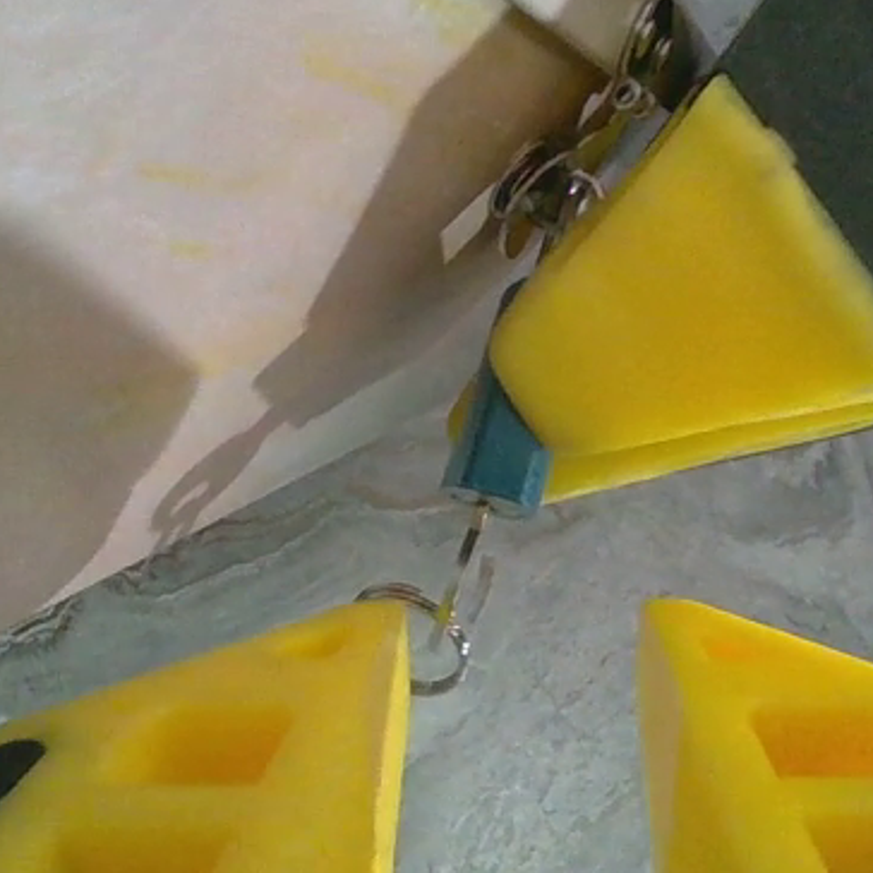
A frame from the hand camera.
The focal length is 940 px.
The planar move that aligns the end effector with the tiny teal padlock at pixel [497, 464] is 0.3 centimeters to the left and 1.4 centimeters up.
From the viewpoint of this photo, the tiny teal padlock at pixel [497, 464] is 9.8 centimeters away.
